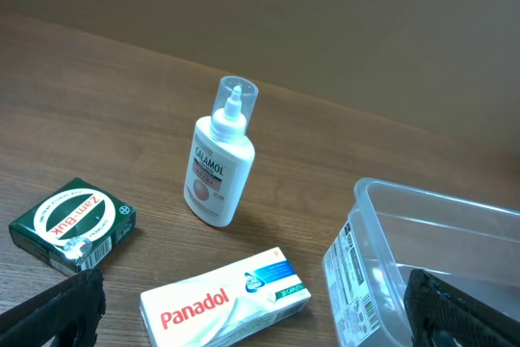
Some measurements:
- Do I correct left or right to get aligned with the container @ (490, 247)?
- Pretty sure it's right.
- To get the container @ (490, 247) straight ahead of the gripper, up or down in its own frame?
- In the tool frame, the vertical direction toward the container @ (490, 247) is down.
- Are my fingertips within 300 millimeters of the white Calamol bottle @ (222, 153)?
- Yes.
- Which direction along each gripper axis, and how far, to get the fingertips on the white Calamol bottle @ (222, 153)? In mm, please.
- Go 28 millimeters left, 23 millimeters down and 160 millimeters forward.
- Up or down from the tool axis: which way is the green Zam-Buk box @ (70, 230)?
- For pointing at the green Zam-Buk box @ (70, 230), the required vertical shift in gripper coordinates is down.
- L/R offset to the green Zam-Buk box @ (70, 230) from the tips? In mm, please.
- 139 millimeters left or so.
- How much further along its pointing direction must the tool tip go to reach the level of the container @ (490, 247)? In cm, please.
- Close to 16.3 centimeters.
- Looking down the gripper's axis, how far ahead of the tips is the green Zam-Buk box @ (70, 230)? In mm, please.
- Approx. 117 millimeters.
